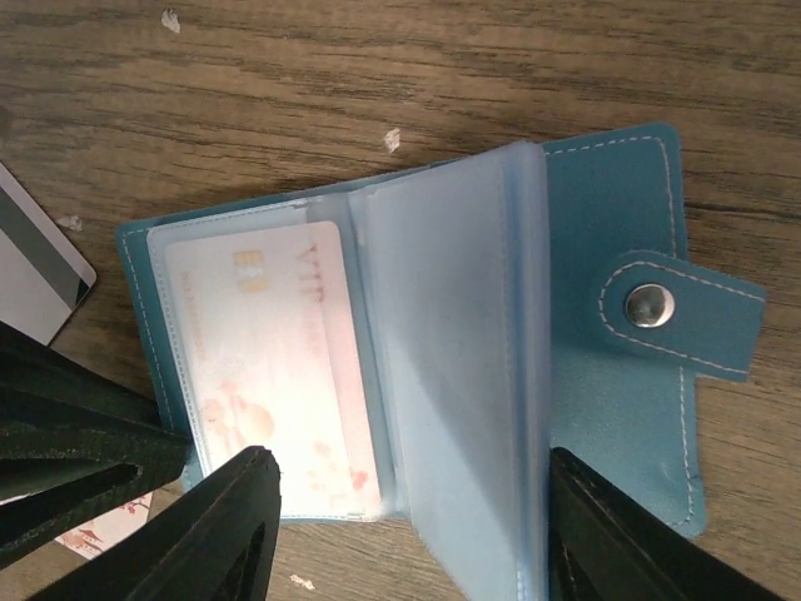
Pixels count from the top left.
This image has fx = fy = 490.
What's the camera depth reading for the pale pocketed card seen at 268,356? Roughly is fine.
14 centimetres

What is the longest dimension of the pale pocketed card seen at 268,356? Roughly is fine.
9 centimetres

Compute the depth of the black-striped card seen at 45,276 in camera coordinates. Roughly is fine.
17 centimetres

